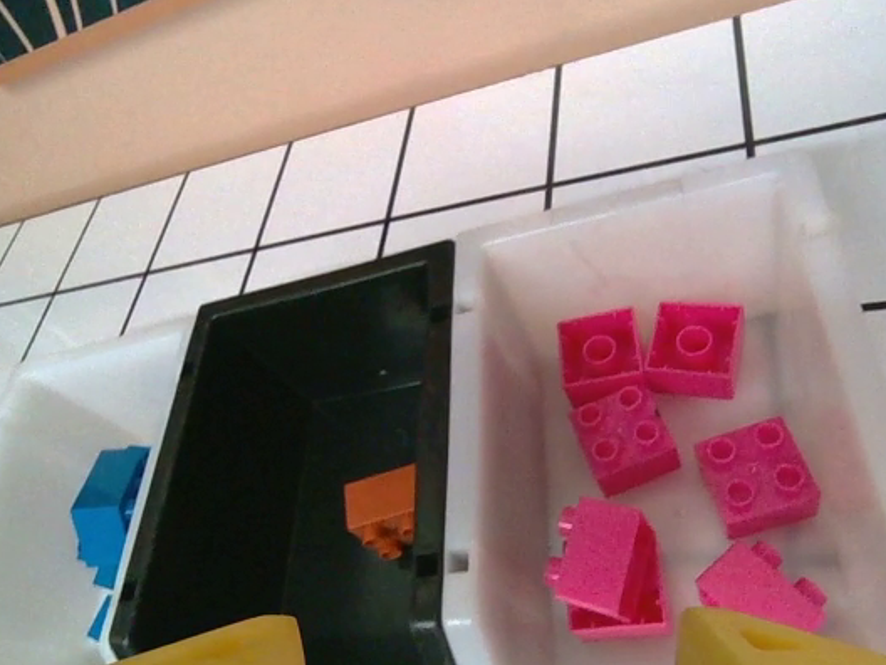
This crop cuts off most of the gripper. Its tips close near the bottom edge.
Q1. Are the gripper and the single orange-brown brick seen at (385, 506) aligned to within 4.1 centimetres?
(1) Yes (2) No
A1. (2) No

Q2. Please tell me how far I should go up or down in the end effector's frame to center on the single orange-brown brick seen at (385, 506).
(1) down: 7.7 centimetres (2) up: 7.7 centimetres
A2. (1) down: 7.7 centimetres

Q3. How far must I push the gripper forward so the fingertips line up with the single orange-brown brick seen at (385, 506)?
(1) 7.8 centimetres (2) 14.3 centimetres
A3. (2) 14.3 centimetres

